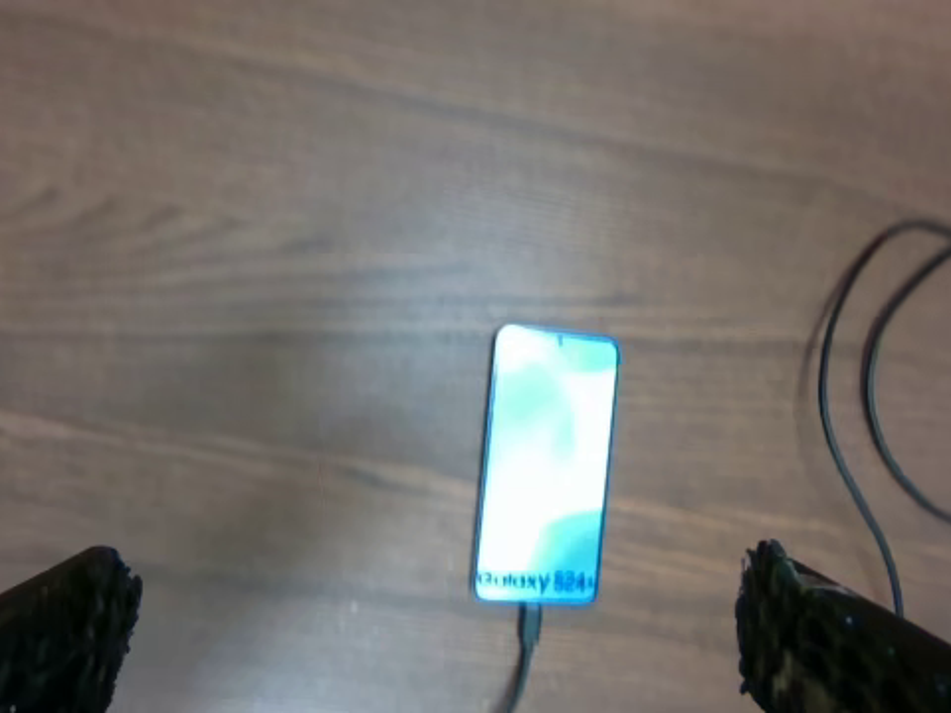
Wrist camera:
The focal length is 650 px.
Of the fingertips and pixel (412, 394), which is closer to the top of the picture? pixel (412, 394)
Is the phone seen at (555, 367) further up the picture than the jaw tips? yes
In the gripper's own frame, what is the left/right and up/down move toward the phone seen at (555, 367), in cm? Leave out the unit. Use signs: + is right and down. 6.4, 9.8
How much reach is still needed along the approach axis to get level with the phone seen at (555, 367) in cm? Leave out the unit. 26.4
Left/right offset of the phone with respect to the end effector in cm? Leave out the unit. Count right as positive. 6.4
